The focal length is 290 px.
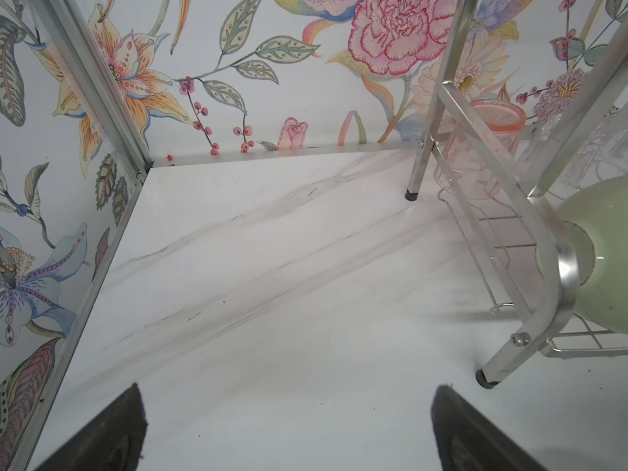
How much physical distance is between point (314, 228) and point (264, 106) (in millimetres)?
221

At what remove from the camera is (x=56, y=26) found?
33.9cm

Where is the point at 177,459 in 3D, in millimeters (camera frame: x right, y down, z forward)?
(-116, 177, 238)

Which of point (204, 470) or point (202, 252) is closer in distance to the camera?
point (204, 470)

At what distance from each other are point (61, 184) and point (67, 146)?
51 millimetres

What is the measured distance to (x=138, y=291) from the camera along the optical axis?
33.3cm

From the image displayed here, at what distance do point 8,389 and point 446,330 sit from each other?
1.475 feet

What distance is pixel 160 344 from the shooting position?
0.969 ft

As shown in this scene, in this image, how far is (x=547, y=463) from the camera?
24.7cm

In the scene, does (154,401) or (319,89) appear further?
(319,89)

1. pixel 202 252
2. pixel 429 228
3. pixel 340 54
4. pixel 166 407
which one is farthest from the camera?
pixel 340 54

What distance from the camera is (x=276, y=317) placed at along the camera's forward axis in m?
0.318

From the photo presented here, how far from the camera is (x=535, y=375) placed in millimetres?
287

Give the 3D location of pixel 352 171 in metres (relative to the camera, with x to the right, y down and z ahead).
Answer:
(0.058, -0.093, 0.466)

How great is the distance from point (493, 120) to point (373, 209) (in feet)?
0.530

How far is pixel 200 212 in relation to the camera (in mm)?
412

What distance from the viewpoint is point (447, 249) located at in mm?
375

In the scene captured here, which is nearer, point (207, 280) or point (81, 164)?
point (207, 280)

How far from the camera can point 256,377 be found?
0.280m

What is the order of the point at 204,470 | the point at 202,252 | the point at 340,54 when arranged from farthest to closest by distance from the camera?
the point at 340,54 → the point at 202,252 → the point at 204,470

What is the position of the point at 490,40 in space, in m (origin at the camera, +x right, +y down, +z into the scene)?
(0.254, -0.266, 0.456)

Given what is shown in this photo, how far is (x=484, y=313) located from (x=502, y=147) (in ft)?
0.541

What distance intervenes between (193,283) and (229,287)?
4.5cm
